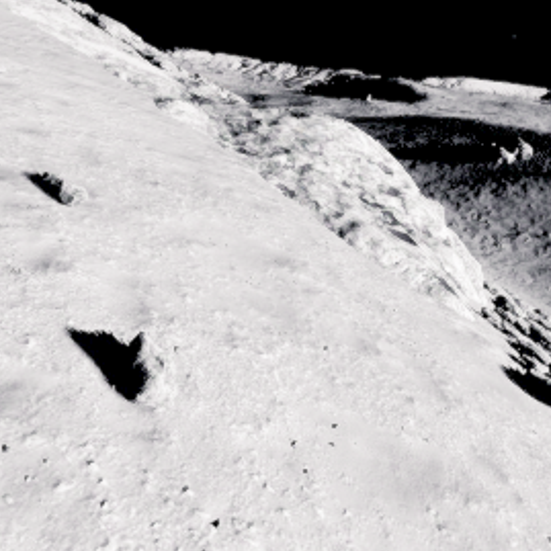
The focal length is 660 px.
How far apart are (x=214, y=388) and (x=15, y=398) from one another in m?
1.96

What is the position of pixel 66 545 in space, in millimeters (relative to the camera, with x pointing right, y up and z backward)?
(-1288, -1608, -4218)

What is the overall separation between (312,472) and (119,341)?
6.95 feet

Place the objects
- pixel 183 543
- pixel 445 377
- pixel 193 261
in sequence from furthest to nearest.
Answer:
pixel 445 377 > pixel 193 261 > pixel 183 543

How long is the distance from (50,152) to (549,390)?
879 centimetres

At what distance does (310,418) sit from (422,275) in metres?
7.83

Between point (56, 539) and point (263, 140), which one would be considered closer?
point (56, 539)

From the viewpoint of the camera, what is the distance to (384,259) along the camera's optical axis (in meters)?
13.7

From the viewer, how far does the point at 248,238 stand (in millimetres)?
10450

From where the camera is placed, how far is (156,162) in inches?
462

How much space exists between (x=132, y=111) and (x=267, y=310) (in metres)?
7.73

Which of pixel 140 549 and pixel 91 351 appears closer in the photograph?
pixel 140 549

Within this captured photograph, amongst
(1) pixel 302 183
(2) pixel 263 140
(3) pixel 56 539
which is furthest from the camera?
(2) pixel 263 140

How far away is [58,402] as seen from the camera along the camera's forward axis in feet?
17.2

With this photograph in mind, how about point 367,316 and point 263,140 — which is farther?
point 263,140

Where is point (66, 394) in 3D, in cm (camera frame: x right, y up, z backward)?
(-169, -92, -537)

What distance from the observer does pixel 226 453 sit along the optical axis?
5.71m

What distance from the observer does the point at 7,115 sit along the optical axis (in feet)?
33.6

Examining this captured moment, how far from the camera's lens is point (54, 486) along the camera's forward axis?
455 centimetres

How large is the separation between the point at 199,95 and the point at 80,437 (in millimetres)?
16610

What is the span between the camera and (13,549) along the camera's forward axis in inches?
158

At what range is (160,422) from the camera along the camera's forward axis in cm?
564

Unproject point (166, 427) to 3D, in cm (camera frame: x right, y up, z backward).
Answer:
(-92, -121, -563)
